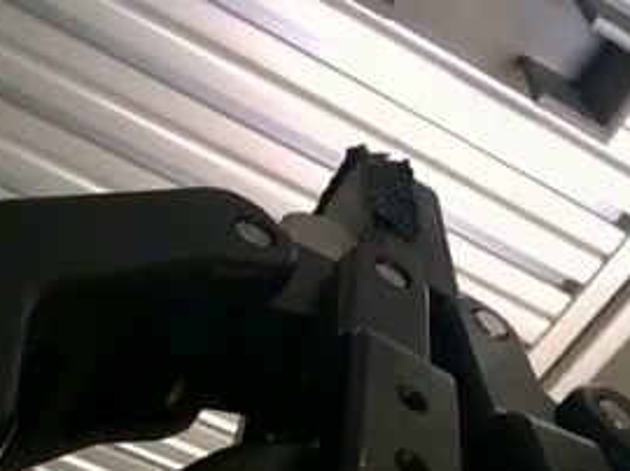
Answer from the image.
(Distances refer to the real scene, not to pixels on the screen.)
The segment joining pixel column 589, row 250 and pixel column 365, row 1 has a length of 17 centimeters.
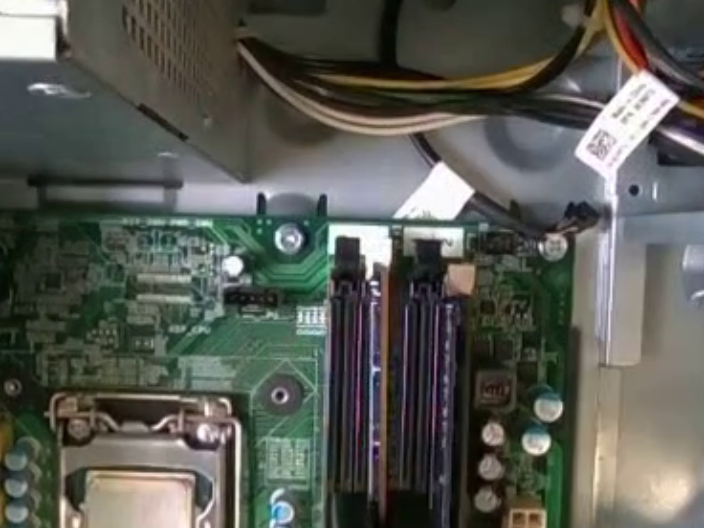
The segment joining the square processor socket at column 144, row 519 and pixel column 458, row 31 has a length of 16 centimeters.
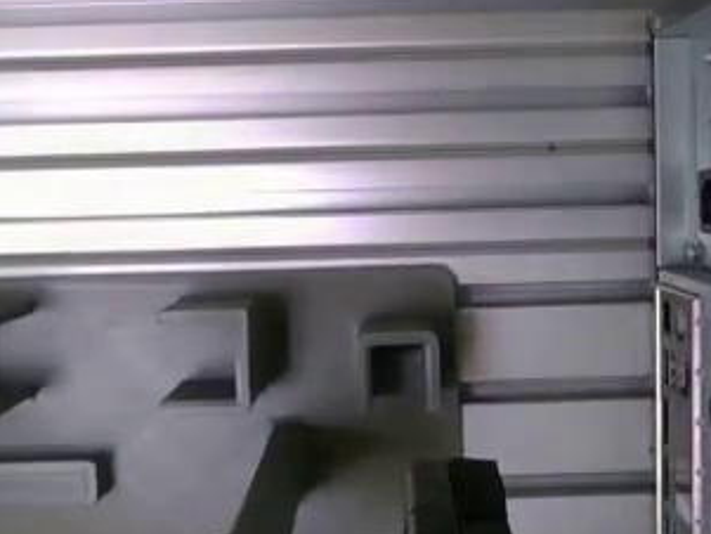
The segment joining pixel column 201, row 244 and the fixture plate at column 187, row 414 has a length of 7 centimeters.
